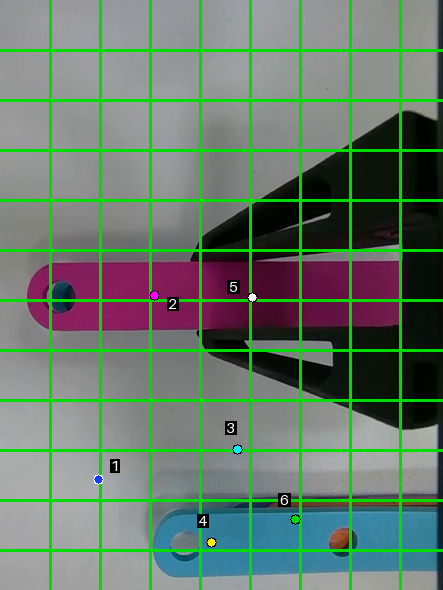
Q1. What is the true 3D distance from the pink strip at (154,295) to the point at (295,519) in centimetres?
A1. about 8.1 cm

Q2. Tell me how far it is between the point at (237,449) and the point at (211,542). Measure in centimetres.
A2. about 2.9 cm

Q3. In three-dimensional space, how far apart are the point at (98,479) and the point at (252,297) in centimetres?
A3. about 7.8 cm

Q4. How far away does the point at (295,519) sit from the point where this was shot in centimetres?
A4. about 11.9 cm

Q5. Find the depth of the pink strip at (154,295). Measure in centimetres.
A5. about 11.4 cm

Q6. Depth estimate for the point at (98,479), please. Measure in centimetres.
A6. about 12.6 cm

